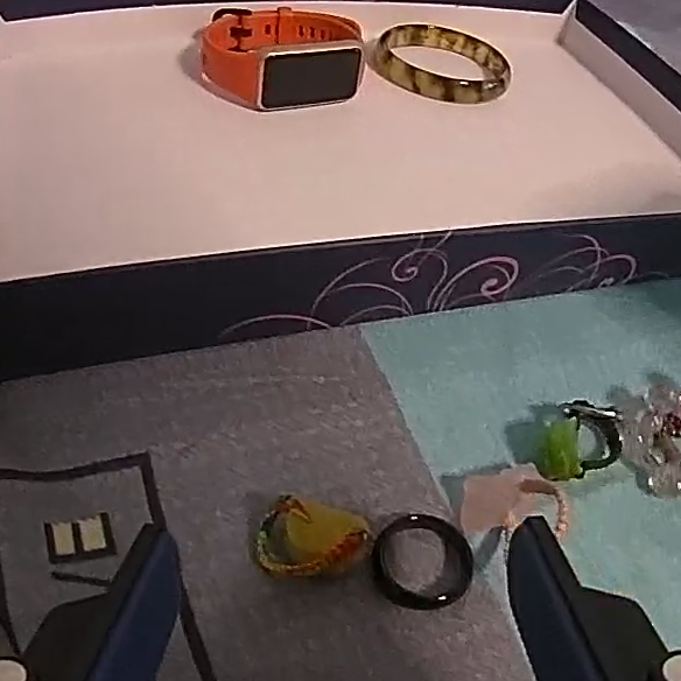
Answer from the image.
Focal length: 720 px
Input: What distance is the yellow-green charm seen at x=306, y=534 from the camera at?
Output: 14.3 centimeters
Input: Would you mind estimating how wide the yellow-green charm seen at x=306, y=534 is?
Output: 1.6 centimeters
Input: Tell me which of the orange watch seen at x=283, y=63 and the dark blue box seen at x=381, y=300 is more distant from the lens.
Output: the orange watch
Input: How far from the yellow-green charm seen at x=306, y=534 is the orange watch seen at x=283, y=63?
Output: 17.3 centimeters
